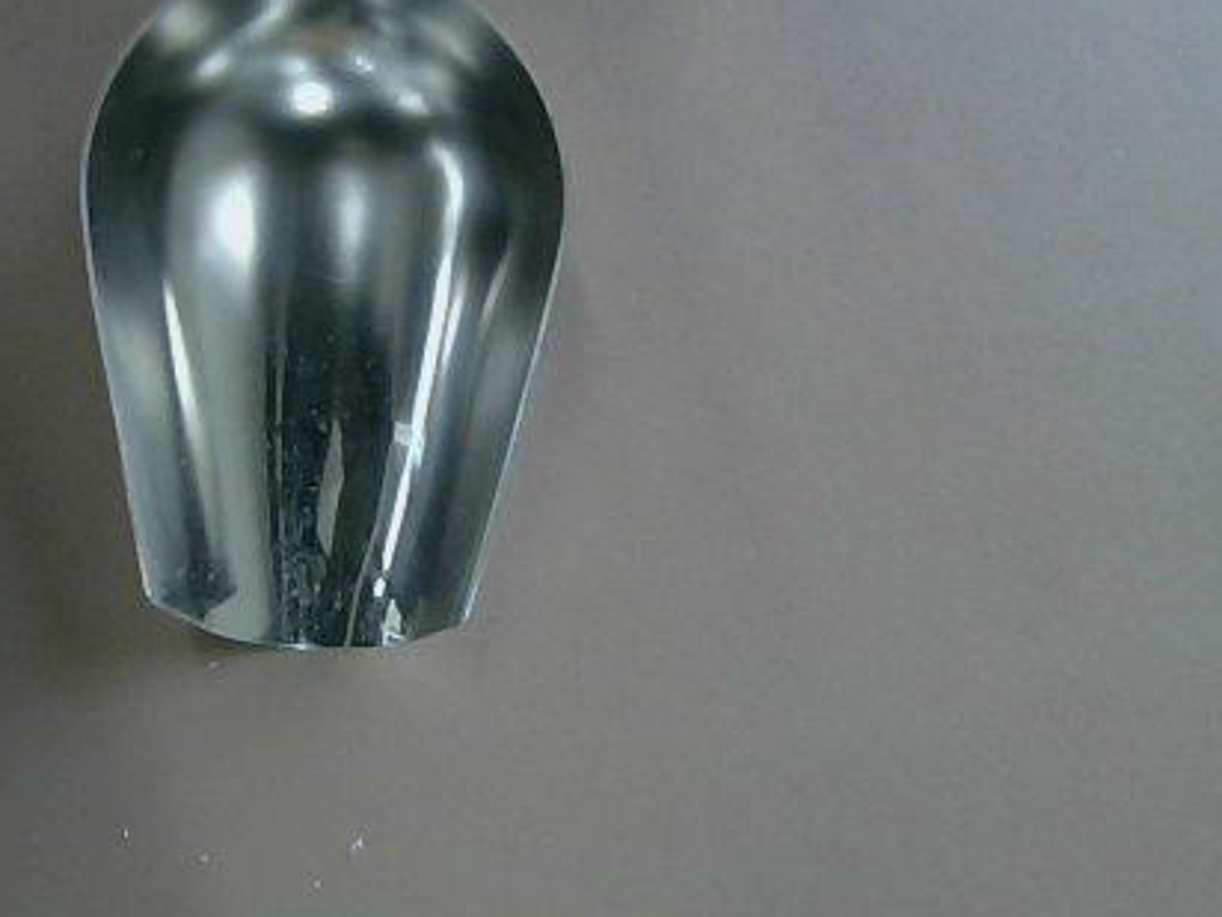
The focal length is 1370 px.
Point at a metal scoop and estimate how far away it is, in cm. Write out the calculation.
Pixel: (321, 167)
Endpoints: (84, 213), (559, 213)
Span in pixels = 559 − 84 = 475 px
True span ≈ 9.5 cm
Depth = focal length × true span ÷ span in pixels = 1370 × 9.5 ÷ 475 = 27.4 cm
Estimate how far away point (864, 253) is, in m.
0.324
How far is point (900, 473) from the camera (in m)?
0.327
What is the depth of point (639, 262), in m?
0.321
